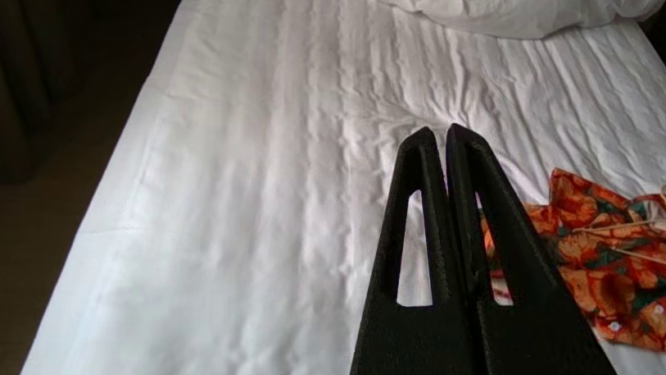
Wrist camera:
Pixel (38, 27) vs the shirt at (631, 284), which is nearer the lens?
the shirt at (631, 284)
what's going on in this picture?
a black gripper is held over a bed with a wrinkled white cover, with an orange floral piece of clothing lying on the right side.
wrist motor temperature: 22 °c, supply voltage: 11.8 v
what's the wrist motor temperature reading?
the wrist motor is at 22 °c.
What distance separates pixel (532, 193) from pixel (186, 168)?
56.4 cm
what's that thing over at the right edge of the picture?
it's a piece of fabric, likely a garment, with an orange and green floral print.
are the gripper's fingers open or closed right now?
closed, or very nearly
